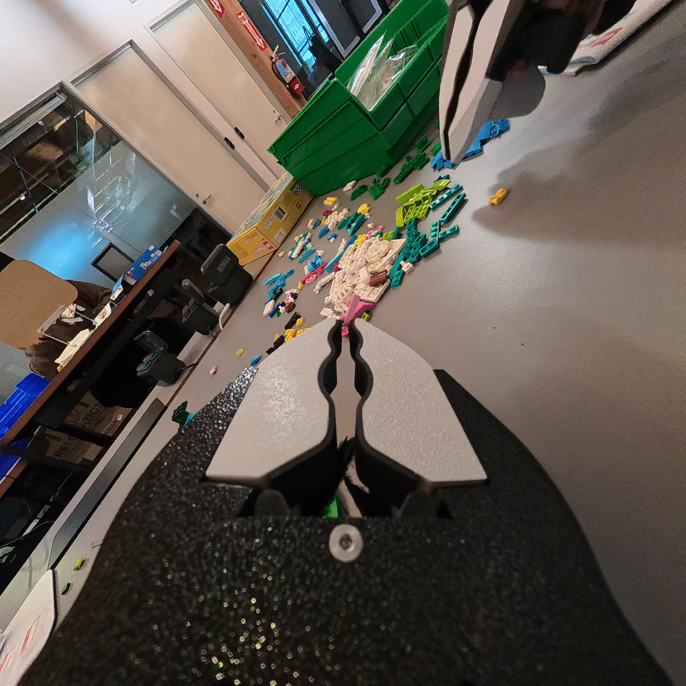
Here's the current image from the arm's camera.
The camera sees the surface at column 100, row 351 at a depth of 145.6 cm.
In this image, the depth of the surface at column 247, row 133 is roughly 412.7 cm.
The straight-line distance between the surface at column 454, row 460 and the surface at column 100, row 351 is 187.0 cm.
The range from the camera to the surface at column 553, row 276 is 16.0 cm.
